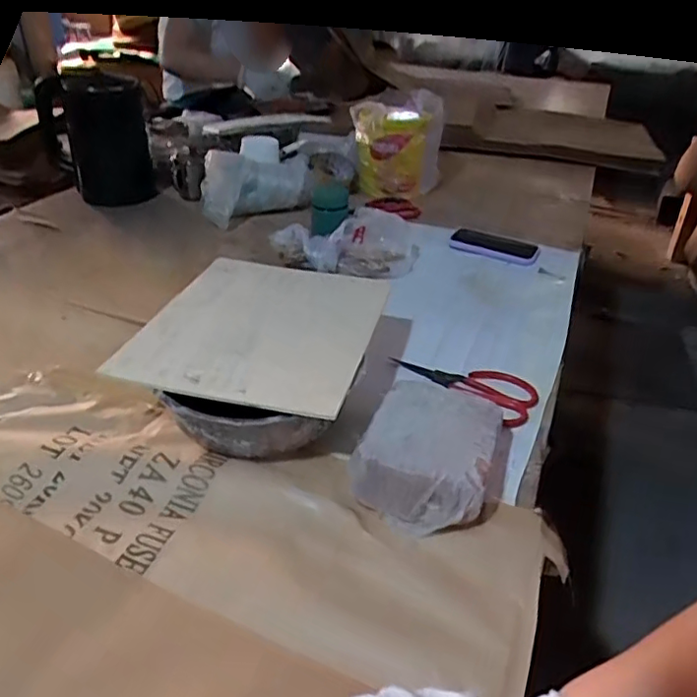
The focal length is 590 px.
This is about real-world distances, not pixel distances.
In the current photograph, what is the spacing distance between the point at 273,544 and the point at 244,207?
34.59 inches

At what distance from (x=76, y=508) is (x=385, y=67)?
248.2 centimetres

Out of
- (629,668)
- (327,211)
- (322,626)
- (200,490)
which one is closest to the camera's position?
(629,668)

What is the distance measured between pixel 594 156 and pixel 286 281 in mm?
1259

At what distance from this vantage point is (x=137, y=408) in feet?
2.09

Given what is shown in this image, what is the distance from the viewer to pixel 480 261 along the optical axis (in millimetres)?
1028

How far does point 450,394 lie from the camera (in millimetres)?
605

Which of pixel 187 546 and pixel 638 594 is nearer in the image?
pixel 187 546

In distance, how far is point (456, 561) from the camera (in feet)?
1.60

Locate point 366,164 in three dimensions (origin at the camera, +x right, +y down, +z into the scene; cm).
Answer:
(4.1, -41.6, 132.7)

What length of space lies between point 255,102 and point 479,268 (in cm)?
126.6

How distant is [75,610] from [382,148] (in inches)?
43.32

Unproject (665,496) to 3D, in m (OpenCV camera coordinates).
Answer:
(0.845, 0.395, 1.564)

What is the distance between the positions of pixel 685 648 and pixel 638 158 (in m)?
1.58

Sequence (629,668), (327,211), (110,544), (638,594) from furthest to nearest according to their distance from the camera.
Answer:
(638,594), (327,211), (110,544), (629,668)

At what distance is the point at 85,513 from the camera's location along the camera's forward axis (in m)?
0.52

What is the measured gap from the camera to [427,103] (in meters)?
1.44

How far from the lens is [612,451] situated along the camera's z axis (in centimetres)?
161.9

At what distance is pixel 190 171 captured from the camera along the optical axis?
4.029 ft

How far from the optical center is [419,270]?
3.213 ft

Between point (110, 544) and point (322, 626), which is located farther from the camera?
point (110, 544)

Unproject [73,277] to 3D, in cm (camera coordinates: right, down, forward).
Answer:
(-43.4, -11.3, 92.4)

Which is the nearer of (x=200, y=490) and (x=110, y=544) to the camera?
(x=110, y=544)
